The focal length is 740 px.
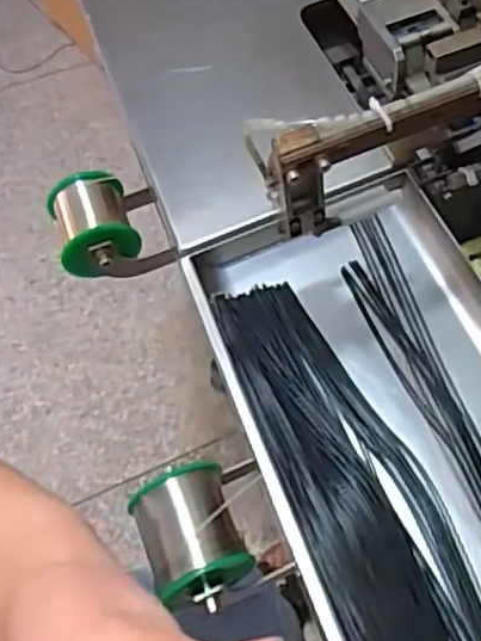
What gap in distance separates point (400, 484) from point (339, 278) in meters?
0.153

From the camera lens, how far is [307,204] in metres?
0.444

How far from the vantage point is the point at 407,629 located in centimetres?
45.2

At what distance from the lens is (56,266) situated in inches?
62.09

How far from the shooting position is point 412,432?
515 mm

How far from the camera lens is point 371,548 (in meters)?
0.466

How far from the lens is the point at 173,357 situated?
145.8 cm

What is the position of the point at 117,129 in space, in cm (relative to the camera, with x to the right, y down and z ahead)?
(-29.2, -45.3, 173.9)

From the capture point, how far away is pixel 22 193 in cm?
167.2

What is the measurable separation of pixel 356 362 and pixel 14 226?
4.099ft

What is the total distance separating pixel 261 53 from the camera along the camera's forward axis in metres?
0.662

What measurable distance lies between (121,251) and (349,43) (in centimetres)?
30.1

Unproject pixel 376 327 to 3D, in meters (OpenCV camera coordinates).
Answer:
(0.101, 0.004, 0.552)

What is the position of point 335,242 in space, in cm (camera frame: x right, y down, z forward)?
(7.5, -6.1, 57.6)

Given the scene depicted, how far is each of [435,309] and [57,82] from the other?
150.2 centimetres

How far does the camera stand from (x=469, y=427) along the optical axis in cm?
51.0

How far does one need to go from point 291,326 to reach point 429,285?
11.0 cm

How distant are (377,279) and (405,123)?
0.613 ft

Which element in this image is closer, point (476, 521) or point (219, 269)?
point (476, 521)
